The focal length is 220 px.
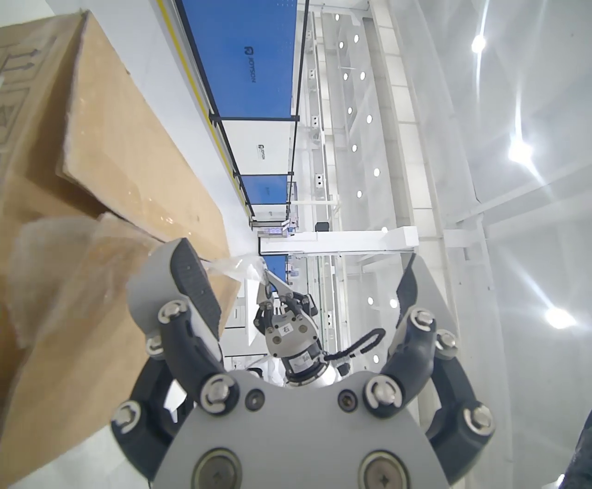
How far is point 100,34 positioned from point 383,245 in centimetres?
782.5

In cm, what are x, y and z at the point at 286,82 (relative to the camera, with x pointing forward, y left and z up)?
(236.8, 17.4, 176.8)

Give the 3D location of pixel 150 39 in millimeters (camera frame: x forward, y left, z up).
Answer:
(1420, 1070, 1431)

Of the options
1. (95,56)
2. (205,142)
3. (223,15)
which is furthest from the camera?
(205,142)

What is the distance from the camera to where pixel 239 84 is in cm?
236.0

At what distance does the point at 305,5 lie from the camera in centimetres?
170.1

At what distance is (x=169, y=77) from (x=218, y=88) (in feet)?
2.459

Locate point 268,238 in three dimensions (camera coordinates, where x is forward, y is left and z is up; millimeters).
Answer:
(7407, 1142, 185)

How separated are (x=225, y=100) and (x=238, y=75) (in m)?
0.377

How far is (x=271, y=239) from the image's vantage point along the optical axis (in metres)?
7.401

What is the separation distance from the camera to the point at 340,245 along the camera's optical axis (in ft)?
24.009

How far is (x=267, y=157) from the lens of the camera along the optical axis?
3681 millimetres

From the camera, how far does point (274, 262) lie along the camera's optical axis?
808.2 centimetres

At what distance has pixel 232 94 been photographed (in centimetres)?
246.4

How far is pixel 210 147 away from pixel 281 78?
1.231 metres

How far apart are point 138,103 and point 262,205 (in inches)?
223.33

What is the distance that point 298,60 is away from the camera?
2.167 metres

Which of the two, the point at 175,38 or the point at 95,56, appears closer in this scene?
the point at 95,56

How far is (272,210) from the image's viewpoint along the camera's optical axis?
5994mm

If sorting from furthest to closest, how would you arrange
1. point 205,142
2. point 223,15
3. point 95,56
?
point 205,142 → point 223,15 → point 95,56

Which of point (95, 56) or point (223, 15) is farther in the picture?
point (223, 15)

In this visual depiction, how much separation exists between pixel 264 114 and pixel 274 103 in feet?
0.756
